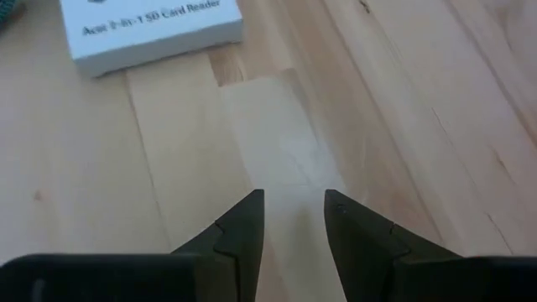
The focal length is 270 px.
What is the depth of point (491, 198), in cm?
13.9
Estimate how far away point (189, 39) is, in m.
0.141
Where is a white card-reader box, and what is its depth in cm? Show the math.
Pixel: (152, 29)
Edges: (66, 38), (242, 38)
Size in the image = 242 - 66 = 176 px
True size ≈ 8.5 cm
Depth = focal length · true size / size in the image = 270 · 8.5 / 176 = 13.0 cm
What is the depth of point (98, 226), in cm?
12.0
